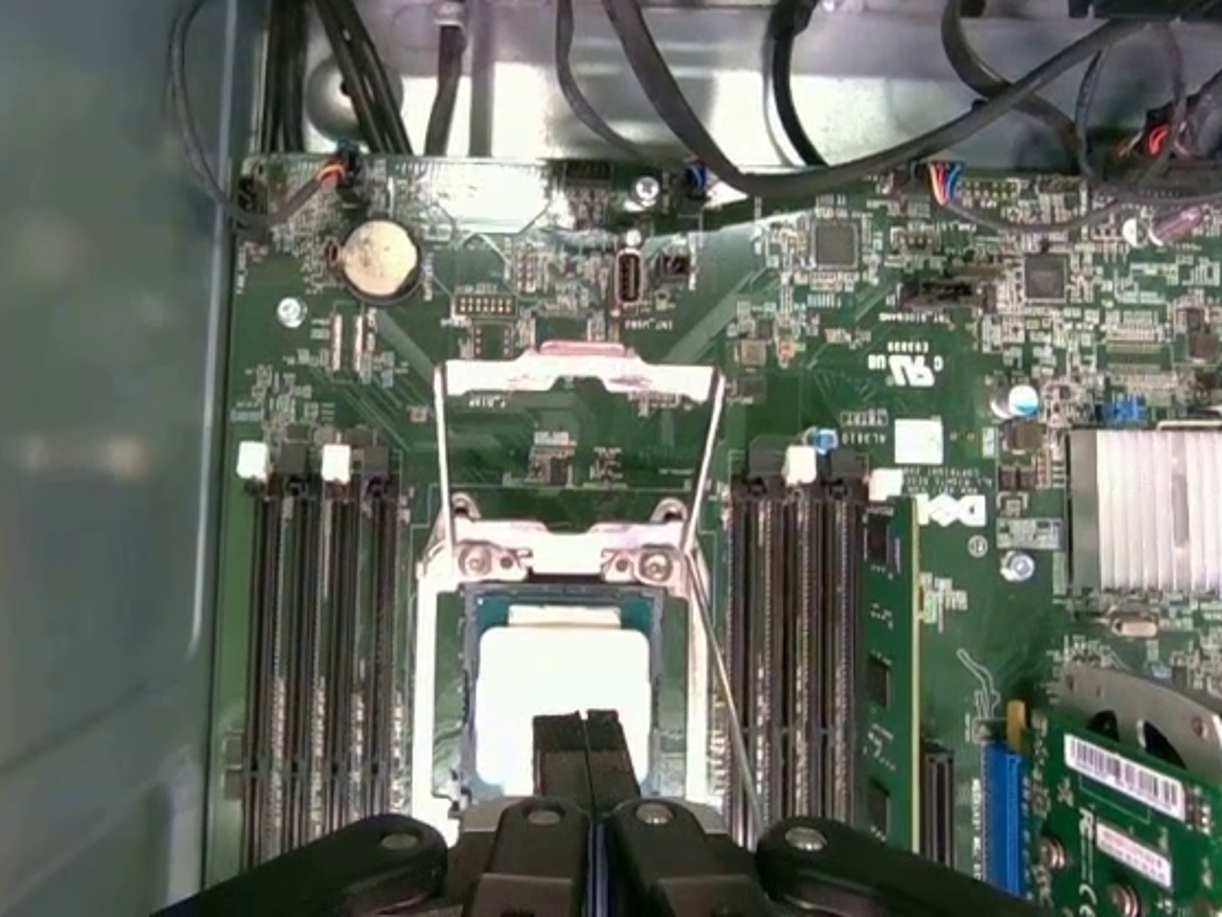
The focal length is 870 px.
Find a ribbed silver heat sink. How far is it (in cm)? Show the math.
Position in the image: (1155, 510)
Edges: (1153, 431), (1153, 591)
Size in pixels = 591 - 431 = 160 px
Real size ≈ 4.1 cm
Depth = focal length × real size / size in pixels = 870 × 4.1 / 160 = 22.3 cm
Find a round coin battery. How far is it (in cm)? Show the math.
Position in the image: (378, 257)
Edges: (351, 230), (411, 290)
Size in pixels = √((411 - 351)² + (290 - 230)²) = 85 px
Real size ≈ 2.3 cm
Depth = focal length × real size / size in pixels = 870 × 2.3 / 85 = 23.5 cm
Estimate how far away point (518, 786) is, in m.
0.21
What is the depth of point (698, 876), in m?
0.09
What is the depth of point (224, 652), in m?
0.22
